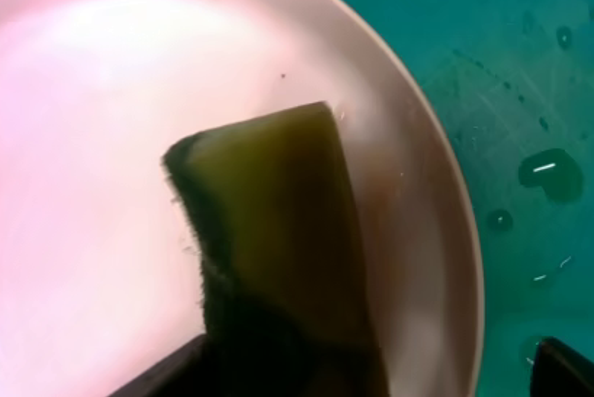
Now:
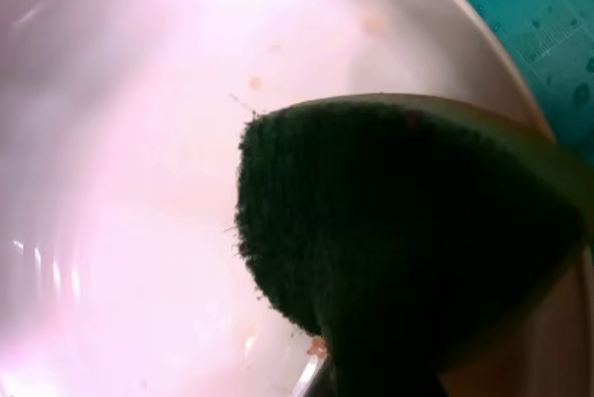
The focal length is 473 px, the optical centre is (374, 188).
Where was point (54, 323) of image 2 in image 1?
out of view
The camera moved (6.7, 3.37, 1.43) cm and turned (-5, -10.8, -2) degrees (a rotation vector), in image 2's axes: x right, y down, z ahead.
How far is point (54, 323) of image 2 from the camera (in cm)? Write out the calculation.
In image 1: out of view, so can't triangulate
Depth by eye: about 13.2 cm
